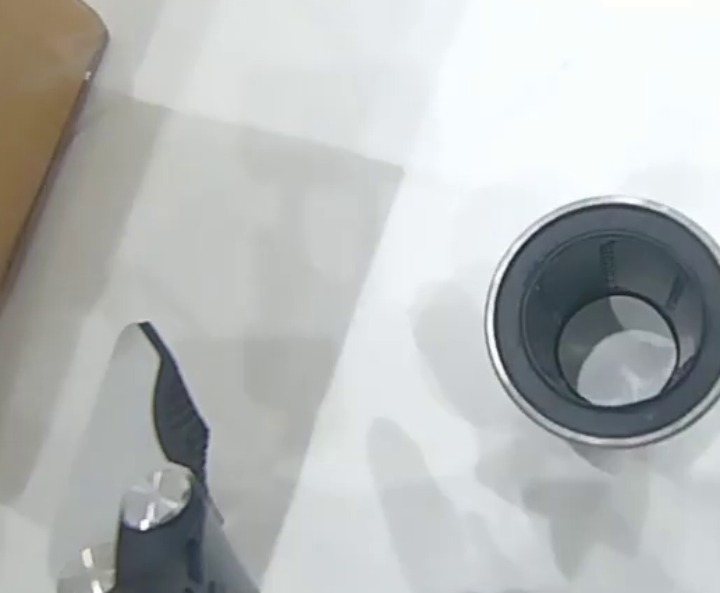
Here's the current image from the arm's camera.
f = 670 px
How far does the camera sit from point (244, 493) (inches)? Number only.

9.0

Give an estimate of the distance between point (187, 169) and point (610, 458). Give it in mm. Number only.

182

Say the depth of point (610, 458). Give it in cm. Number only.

18.4

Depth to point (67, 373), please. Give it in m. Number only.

0.266

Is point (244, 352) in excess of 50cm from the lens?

no

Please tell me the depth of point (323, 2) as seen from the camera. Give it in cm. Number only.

25.3

